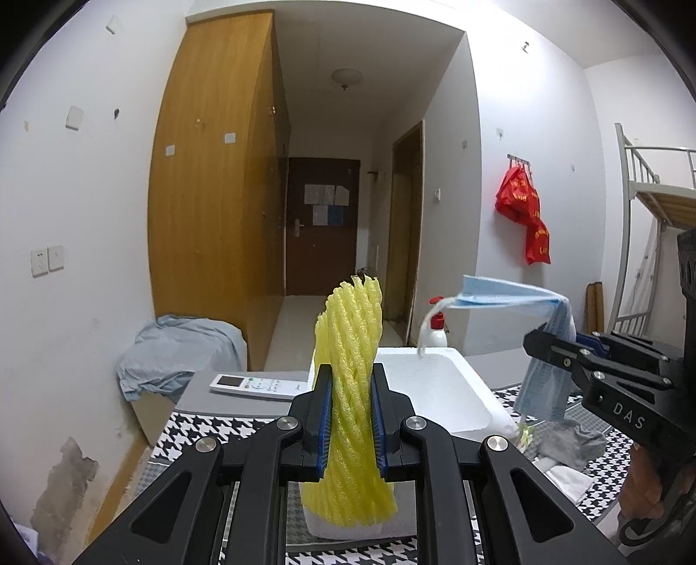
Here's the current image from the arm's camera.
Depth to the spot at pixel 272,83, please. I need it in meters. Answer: 1.41 meters
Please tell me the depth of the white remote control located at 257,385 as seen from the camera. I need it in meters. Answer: 0.47 meters
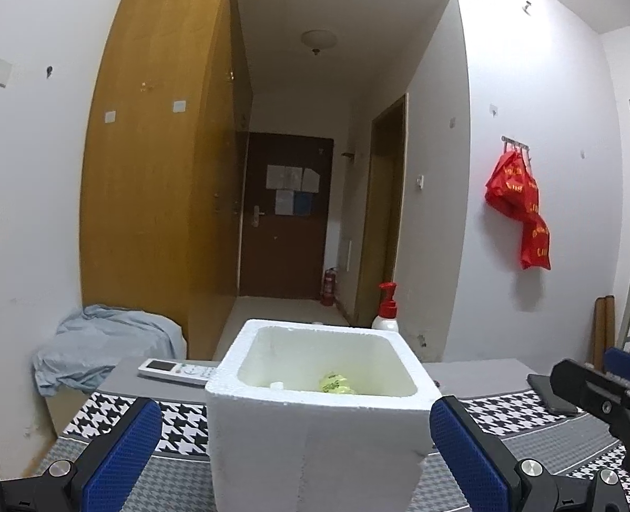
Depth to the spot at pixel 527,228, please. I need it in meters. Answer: 1.44 meters
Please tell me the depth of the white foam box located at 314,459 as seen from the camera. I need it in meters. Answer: 0.20 meters
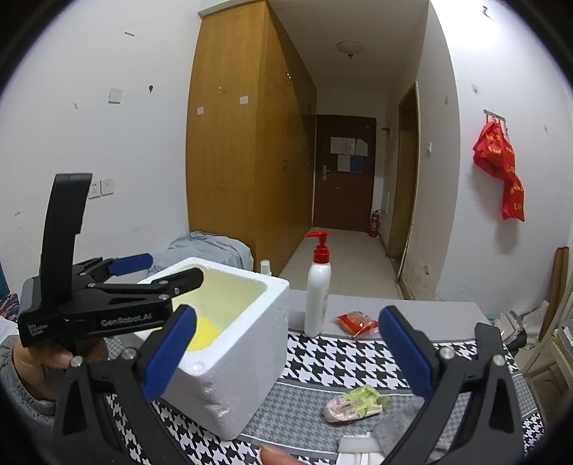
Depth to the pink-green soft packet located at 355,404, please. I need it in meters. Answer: 0.22 meters
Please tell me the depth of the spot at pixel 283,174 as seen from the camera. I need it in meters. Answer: 1.99 meters
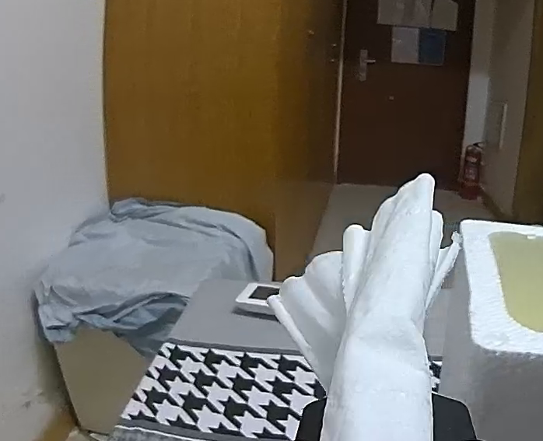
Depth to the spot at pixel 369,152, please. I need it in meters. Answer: 3.88 meters
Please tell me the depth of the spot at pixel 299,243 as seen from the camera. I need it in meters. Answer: 2.06 meters
